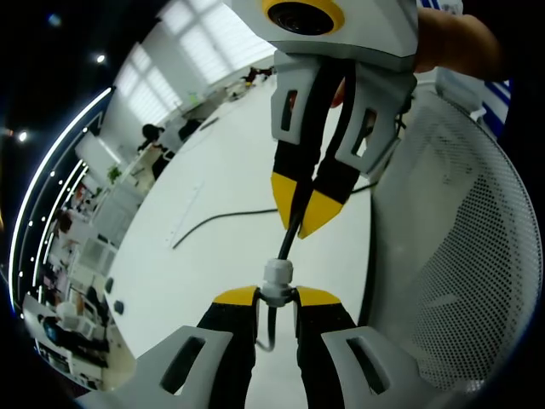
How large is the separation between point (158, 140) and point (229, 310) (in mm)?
1677

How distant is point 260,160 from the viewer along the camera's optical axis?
1.837 ft

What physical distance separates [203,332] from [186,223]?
1.834ft

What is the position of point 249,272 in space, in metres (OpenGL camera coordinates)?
(-0.053, -0.135, -0.346)

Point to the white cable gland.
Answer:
(277, 279)

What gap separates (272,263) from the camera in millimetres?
116

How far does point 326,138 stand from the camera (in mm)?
490

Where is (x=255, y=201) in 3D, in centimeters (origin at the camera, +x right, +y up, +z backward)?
(-5.1, 1.0, -46.1)

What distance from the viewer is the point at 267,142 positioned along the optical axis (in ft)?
2.003

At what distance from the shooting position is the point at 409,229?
0.203m

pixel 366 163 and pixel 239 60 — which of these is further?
pixel 239 60

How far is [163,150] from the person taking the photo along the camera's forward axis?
2.044 m

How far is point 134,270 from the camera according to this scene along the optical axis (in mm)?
537

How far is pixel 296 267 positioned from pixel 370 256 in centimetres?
13.6

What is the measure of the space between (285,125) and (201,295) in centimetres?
40.0

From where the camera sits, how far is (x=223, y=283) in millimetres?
354

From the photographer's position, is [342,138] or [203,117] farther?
[203,117]

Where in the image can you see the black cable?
[291,233]

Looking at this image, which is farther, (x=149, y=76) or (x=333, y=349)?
(x=149, y=76)
